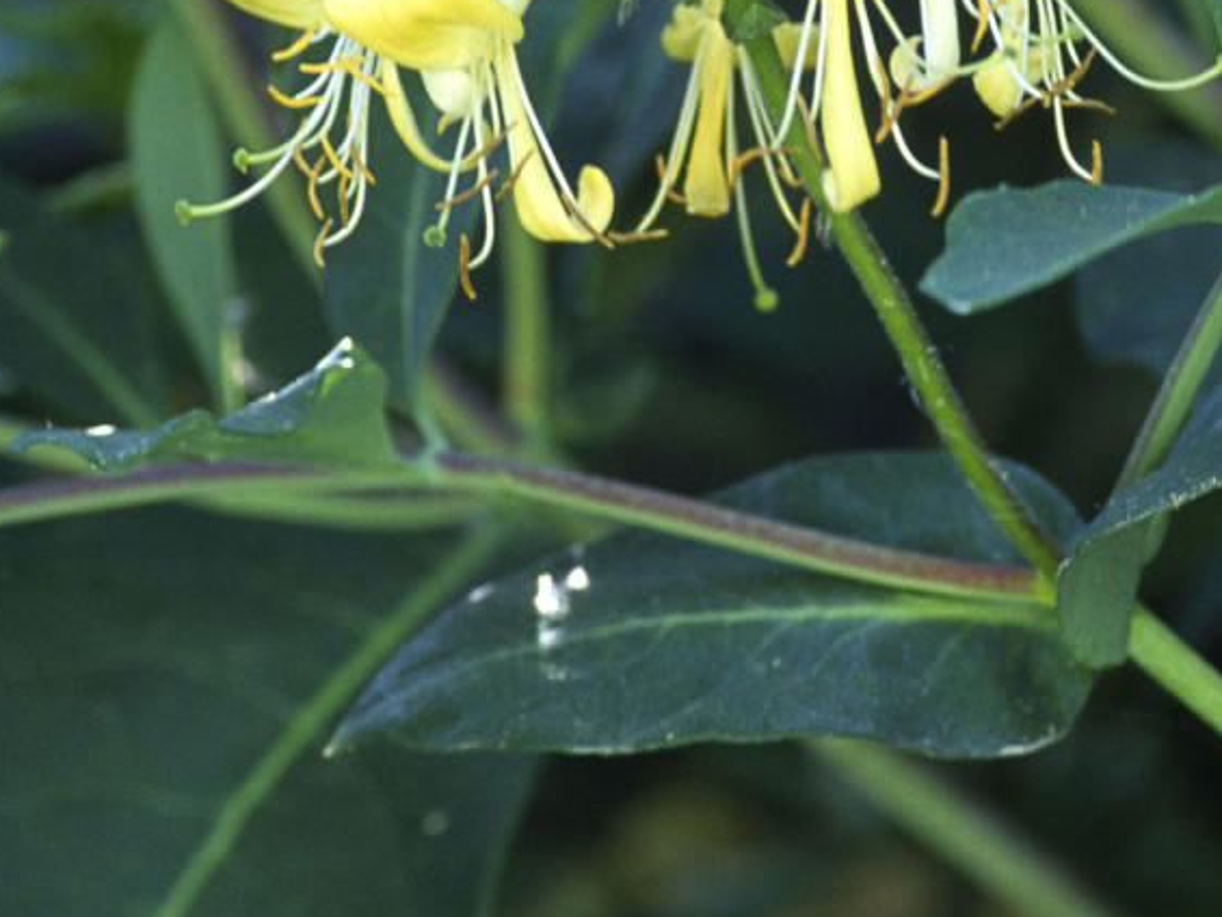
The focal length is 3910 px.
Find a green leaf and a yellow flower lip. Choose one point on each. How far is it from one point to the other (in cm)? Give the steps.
Green leaf: pixel (742, 634), depth ~ 27.8 cm
Yellow flower lip: pixel (427, 14), depth ~ 25.7 cm
Difference across the image ~ 4.8 cm
Depth difference = 27.8 - 25.7 = 2.1 cm
Straight-line distance = sqrt(difference across the image**2 + depth difference**2) = sqrt(4.8**2 + 2.1**2) = 5.2 cm
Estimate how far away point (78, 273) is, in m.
0.362
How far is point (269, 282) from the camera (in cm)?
36.5
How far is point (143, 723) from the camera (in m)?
0.347
